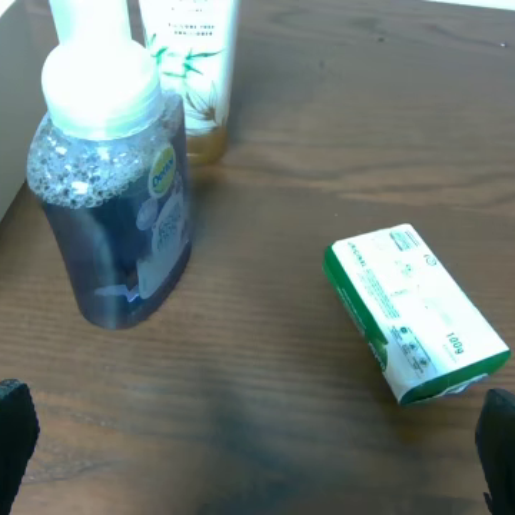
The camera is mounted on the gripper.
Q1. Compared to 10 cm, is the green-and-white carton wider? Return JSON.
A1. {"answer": false}

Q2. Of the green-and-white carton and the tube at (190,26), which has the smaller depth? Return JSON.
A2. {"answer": "green-and-white carton"}

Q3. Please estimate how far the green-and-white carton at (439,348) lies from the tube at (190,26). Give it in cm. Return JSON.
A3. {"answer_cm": 20.9}

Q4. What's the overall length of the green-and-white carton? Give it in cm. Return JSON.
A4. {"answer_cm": 9.0}

